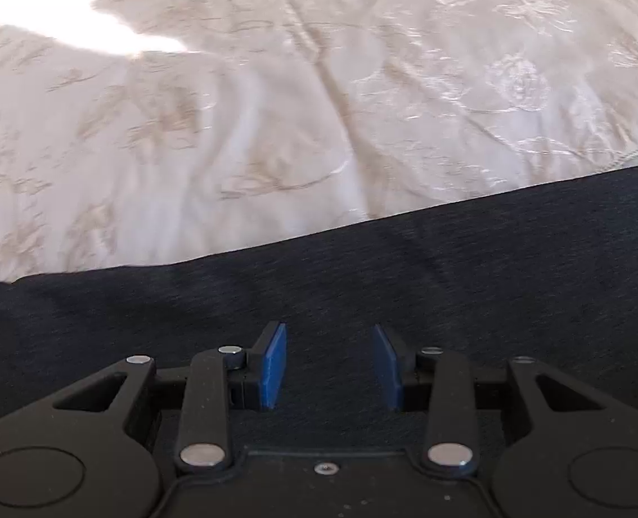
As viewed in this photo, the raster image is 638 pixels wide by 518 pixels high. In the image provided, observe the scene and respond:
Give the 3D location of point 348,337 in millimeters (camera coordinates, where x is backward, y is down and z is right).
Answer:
(-214, 41, 15)

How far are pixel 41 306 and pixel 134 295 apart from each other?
0.268 feet

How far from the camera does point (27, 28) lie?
0.42 m

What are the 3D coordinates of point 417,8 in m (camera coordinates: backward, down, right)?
(-0.305, -0.214, 0.085)

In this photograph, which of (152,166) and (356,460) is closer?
(356,460)

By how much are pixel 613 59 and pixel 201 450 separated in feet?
1.28

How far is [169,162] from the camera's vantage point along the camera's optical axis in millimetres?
287

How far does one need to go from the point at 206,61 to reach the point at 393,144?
18.1 cm

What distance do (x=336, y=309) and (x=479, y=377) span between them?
128 mm

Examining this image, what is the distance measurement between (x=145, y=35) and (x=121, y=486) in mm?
421

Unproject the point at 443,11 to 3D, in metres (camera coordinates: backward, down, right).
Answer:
(-0.300, -0.211, 0.106)

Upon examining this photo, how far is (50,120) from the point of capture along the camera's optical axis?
0.33 m

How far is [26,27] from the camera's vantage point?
0.43 m

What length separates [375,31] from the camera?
30.1 cm

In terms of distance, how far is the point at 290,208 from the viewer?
0.26m

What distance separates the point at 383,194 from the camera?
9.95 inches

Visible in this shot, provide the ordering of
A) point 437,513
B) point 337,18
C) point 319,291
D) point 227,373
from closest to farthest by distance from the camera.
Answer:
point 437,513 → point 227,373 → point 319,291 → point 337,18

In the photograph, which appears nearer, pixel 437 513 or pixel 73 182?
pixel 437 513

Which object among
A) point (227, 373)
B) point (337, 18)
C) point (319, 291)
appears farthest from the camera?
point (337, 18)

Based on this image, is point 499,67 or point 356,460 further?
point 499,67

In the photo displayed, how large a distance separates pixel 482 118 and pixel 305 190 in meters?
0.13

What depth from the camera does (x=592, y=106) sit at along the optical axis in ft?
0.83

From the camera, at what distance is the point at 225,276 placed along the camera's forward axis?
0.23 metres
